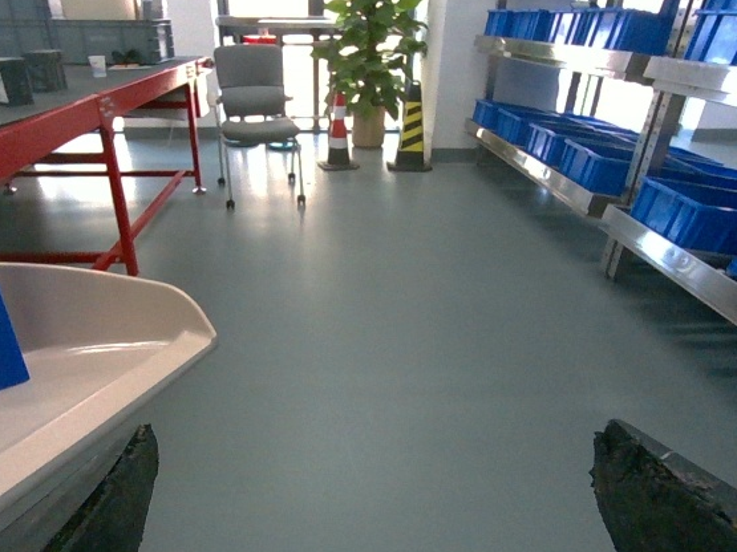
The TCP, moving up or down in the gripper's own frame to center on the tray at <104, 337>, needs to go 0.090 meters down.
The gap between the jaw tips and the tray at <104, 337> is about 0.244 meters.
